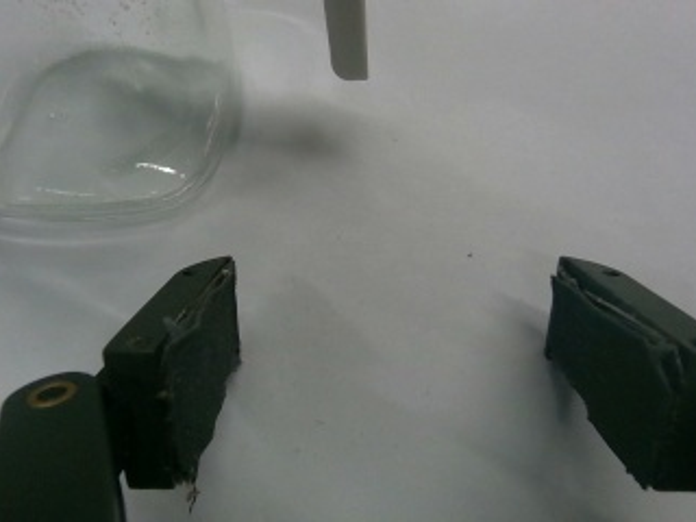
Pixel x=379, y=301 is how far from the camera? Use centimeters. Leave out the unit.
11.2
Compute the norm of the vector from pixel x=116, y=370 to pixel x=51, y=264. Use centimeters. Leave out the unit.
7.3
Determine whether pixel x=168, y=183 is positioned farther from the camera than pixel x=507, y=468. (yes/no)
Yes
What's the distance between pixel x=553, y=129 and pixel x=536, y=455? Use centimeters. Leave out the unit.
9.2
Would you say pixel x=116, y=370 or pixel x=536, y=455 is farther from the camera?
pixel x=536, y=455
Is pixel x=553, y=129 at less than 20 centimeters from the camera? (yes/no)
Yes
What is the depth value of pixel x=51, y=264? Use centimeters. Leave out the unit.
11.8
